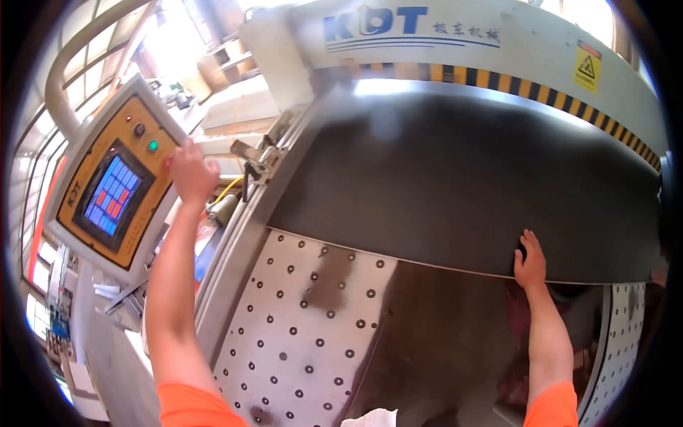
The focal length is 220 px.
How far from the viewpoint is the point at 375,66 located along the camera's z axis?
780 mm

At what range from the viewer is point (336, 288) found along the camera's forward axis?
0.513m

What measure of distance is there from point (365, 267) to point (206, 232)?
67.2 cm

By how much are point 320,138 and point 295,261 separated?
48.4 cm

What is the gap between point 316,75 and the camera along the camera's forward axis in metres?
0.835

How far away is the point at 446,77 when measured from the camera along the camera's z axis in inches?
28.11

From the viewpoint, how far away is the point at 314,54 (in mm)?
724

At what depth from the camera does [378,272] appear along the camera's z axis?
0.510 m

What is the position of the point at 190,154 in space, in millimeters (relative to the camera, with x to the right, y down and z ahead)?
(-290, -100, 332)

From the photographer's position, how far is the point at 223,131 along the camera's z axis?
1233 mm

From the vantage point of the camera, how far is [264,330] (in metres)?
0.489

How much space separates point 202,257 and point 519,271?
3.265ft

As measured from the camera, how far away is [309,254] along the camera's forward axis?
0.584 meters

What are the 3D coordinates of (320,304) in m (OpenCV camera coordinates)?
(-0.054, 0.239, 0.499)

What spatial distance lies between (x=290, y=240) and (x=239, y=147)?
1.140 ft

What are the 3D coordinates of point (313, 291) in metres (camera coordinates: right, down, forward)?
(-0.075, 0.215, 0.523)
